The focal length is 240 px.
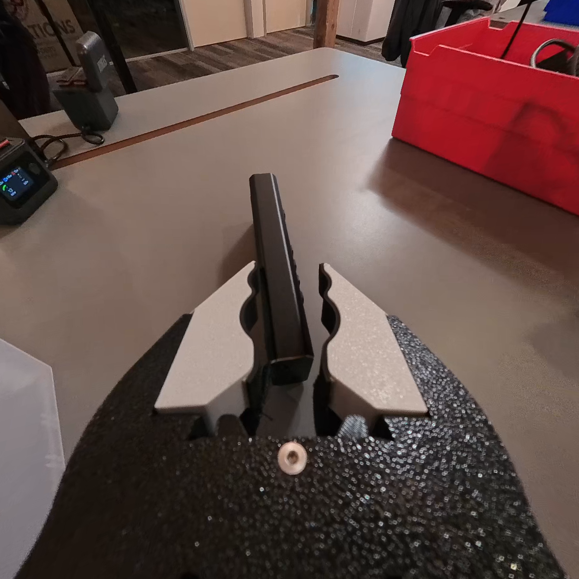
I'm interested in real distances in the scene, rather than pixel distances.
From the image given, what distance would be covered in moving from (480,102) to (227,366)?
1.217ft

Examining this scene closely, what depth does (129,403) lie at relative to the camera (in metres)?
0.063

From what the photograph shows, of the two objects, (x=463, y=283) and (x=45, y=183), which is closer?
(x=463, y=283)

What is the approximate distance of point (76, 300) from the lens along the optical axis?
0.194 meters

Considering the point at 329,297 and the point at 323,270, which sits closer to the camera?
the point at 329,297

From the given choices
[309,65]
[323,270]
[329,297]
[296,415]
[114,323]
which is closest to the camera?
[329,297]

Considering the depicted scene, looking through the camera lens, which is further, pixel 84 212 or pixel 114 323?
pixel 84 212

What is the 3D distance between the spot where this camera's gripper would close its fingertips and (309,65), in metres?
0.628

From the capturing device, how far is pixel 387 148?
0.343 metres

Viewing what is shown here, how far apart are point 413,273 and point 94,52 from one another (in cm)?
46.1

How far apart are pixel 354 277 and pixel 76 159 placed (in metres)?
0.375

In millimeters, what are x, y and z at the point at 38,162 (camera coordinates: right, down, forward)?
(-257, -130, 248)

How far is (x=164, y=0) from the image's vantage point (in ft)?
8.831

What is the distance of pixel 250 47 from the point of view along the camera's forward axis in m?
3.176

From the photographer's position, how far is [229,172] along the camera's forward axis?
0.301 meters

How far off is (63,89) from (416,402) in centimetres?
49.9

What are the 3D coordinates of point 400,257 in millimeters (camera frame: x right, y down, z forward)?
(104, -30, 227)

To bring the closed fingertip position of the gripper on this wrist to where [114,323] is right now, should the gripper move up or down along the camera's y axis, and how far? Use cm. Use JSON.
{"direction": "down", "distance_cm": 4.1}

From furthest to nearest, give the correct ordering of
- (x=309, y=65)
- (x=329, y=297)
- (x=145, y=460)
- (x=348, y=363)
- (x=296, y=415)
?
1. (x=309, y=65)
2. (x=296, y=415)
3. (x=329, y=297)
4. (x=348, y=363)
5. (x=145, y=460)

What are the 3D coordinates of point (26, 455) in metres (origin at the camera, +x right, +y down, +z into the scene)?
(-0.124, 0.078, 0.115)

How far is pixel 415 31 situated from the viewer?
1.363 metres

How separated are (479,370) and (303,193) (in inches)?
9.11

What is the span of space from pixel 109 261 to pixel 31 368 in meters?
0.102

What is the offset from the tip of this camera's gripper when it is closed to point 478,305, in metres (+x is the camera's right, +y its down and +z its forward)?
(0.154, 0.029, 0.047)

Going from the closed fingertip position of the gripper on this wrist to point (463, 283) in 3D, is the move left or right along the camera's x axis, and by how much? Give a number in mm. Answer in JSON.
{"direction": "right", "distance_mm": 151}

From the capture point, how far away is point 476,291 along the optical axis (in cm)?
20.7

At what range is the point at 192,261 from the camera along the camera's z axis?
21.9 cm
